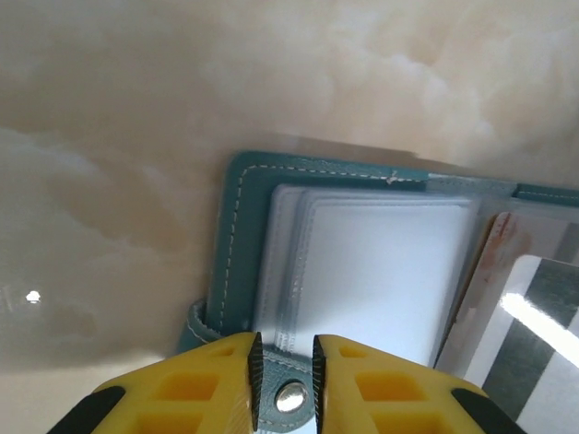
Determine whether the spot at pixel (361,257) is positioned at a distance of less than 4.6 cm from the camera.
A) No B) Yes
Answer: A
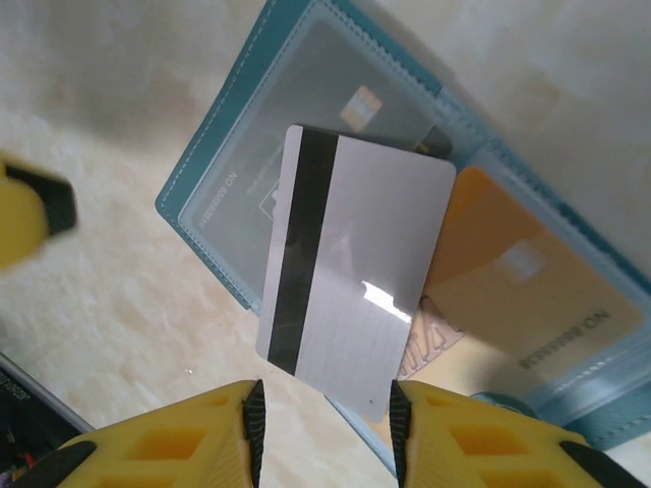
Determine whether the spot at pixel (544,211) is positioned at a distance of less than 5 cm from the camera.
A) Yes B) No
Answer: B
